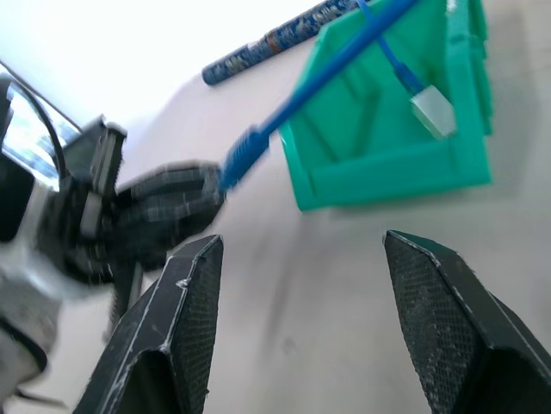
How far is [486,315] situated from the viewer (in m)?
0.061

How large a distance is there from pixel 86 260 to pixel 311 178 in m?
0.141

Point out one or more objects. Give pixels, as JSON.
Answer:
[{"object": "teal bin", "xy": [387, 172]}]

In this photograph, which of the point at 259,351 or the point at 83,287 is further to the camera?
the point at 259,351

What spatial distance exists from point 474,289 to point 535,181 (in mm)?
159

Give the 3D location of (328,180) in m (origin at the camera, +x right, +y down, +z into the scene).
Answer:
(0.036, -0.018, 0.222)

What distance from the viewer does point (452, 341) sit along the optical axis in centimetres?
6.5

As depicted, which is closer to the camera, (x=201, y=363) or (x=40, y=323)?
(x=201, y=363)

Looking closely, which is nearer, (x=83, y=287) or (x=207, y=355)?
(x=207, y=355)

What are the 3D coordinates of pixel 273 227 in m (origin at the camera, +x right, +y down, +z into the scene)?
(0.000, 0.017, 0.288)

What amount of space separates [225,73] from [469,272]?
69.0 centimetres

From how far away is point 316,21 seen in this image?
539mm

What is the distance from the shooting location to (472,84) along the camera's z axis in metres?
0.169

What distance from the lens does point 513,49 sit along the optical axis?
25.9cm

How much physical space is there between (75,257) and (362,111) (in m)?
0.252

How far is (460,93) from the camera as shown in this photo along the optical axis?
0.172 m

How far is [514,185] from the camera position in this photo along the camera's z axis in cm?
18.8

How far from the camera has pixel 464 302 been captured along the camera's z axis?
0.206ft
